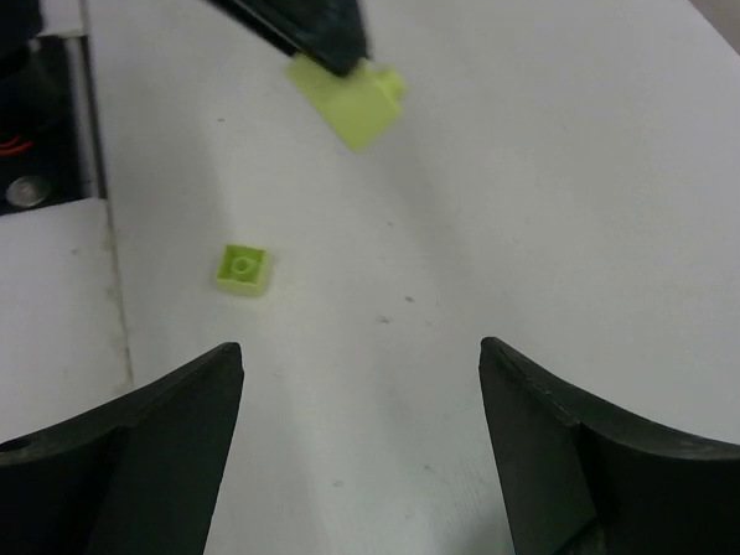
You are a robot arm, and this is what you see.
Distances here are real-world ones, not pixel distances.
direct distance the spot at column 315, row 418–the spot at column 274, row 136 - 10.1 in
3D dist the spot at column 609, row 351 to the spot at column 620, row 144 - 8.9 in
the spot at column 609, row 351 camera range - 14.7 in
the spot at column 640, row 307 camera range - 15.5 in
